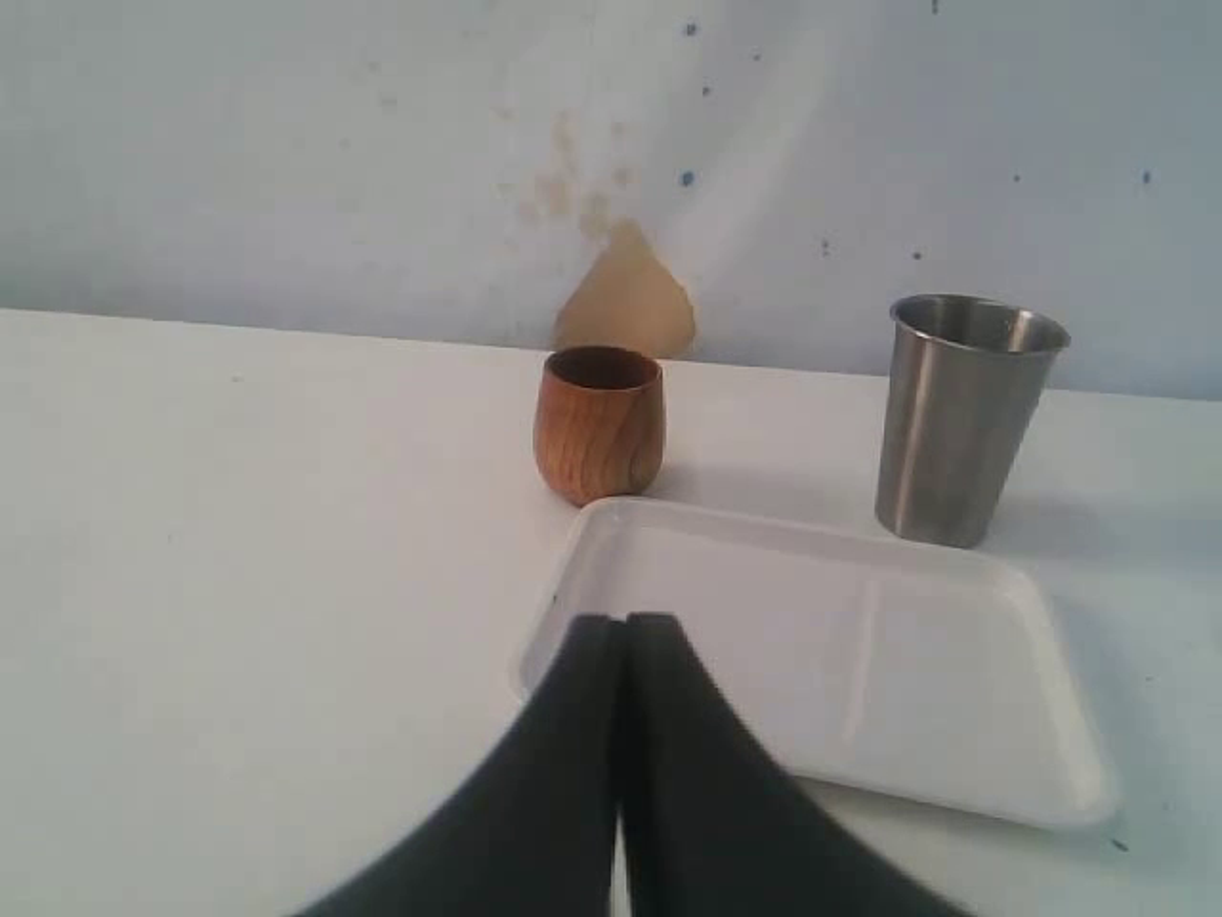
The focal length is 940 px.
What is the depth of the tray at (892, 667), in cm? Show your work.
True span: about 22.6 cm
Opposite edges: (547, 592), (1085, 706)
Span in the image = sqrt((1085 - 547)^2 + (706 - 592)^2) = 550 px
Distance = focal length * true span / span in the image = 940 * 22.6 / 550 = 38.6 cm
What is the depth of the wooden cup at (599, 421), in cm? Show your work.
True span: about 8.6 cm
Opposite edges: (599, 346), (599, 497)
Span in the image = 497 - 346 = 151 px
Distance = focal length * true span / span in the image = 940 * 8.6 / 151 = 53.5 cm
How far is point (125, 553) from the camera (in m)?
0.468
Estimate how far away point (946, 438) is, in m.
0.463
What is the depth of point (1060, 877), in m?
0.320
